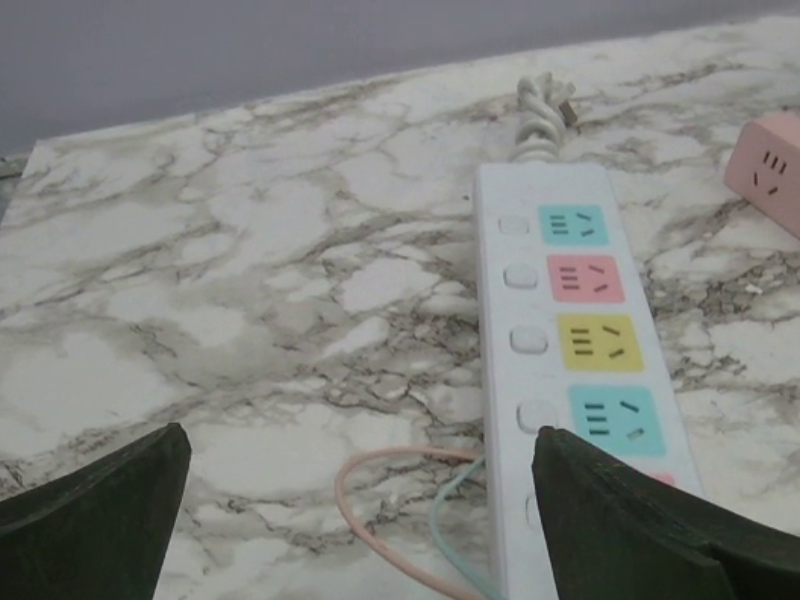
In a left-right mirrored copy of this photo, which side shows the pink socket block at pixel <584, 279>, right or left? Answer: left
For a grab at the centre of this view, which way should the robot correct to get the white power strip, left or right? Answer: right
